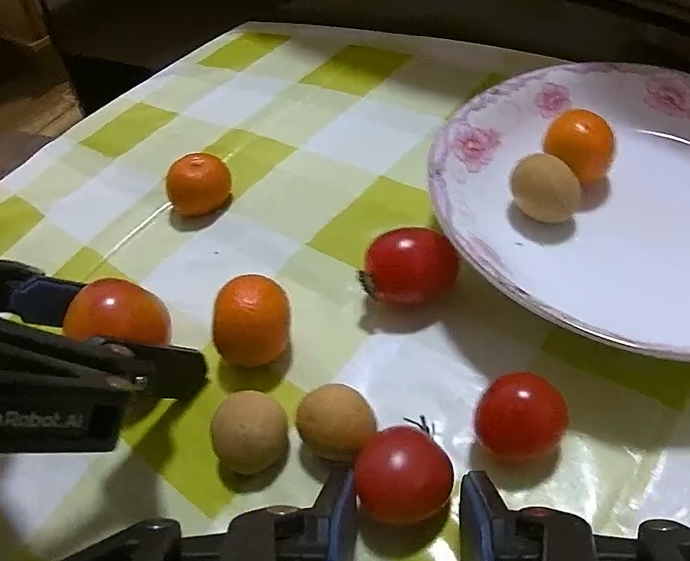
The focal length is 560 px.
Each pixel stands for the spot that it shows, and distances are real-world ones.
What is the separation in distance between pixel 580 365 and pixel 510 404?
45 mm

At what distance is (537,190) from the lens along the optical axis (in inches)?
8.63

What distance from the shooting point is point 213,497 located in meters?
0.182

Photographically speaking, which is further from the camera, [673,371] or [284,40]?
[284,40]

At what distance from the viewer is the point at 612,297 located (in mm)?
198

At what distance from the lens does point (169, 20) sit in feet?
1.913

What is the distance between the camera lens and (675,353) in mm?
146

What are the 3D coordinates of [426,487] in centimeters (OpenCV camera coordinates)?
(2.0, 5.1, 13.4)

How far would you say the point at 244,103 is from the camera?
365 mm

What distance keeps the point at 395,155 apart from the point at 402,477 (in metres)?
0.198

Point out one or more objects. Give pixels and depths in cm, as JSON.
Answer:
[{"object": "plate brown fruit", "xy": [545, 188], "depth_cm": 21.7}, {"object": "small tomato", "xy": [403, 473], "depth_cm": 13.4}]

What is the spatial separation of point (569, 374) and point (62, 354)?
0.163m

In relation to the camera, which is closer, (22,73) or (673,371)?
(673,371)

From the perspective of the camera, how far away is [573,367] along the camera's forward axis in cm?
18.8

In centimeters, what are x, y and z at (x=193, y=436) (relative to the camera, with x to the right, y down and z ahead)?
(-5.7, 5.6, 20.1)

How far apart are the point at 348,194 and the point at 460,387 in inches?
4.82

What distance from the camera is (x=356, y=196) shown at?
0.906ft

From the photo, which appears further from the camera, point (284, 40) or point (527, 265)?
point (284, 40)
